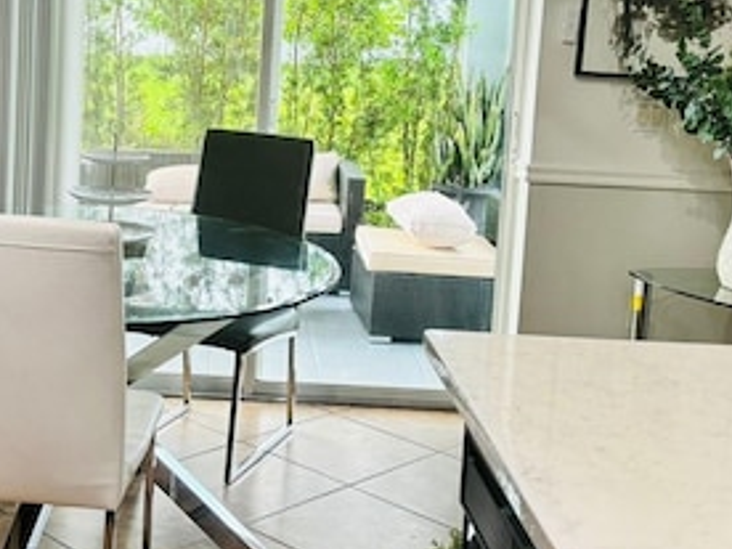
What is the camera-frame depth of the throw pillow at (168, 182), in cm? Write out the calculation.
Opposite edges: (145, 185), (196, 185)
Physical size across the line of sight: about 17.4 cm
Apparent size = 196 - 145 = 51 px
Focal length: about 1220 px
Depth = focal length * physical size / apparent size = 1220 * 17.4 / 51 = 416.2 cm
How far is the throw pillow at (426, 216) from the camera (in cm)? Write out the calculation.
Opposite edges: (391, 199), (474, 240)
Physical size across the line of sight: about 32.3 cm
Apparent size = sqrt((474 - 391)^2 + (240 - 199)^2) = 93 px
Depth = focal length * physical size / apparent size = 1220 * 32.3 / 93 = 423.7 cm
